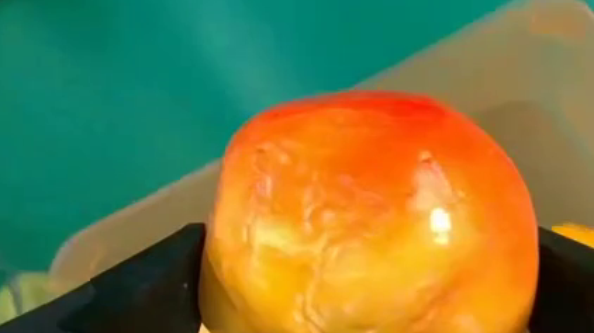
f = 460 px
- depth order the point at (258,52) vs the point at (241,219) - farther: the point at (258,52)
- farther of the point at (223,312) and the point at (535,141): the point at (535,141)
- closer to camera (the point at (256,210) vs the point at (109,41)): the point at (256,210)
- the point at (399,162) observed depth: 80 millimeters
- the point at (256,210)–the point at (223,312) distance: 23 millimeters
